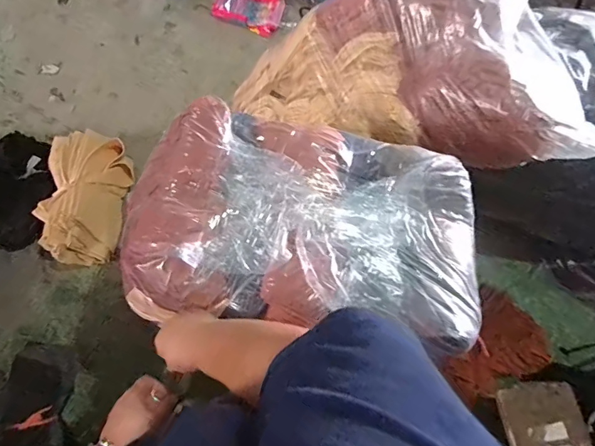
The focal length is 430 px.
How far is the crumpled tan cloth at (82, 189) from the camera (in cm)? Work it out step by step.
Edges: (101, 134), (65, 264)
Physical size ≈ 41.1 cm
Size in the image = √((101 - 65)² + (264 - 134)²) = 135 px
Depth = focal length · physical size / size in the image = 430 · 41.1 / 135 = 130.9 cm
